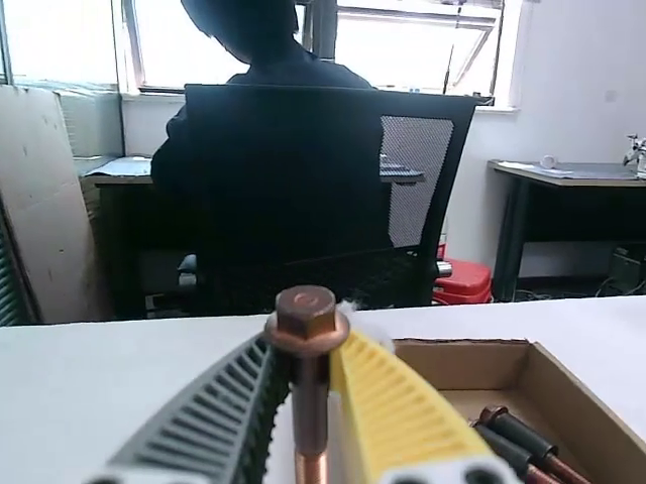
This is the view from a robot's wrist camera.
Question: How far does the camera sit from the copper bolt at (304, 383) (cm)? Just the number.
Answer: 11.3

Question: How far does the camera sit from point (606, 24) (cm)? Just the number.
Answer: 214.9

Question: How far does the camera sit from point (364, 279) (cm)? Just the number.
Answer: 82.7

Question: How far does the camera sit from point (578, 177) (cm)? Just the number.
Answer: 173.4

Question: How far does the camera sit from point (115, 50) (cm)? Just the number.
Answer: 189.1

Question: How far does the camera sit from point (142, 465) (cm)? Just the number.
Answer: 7.8

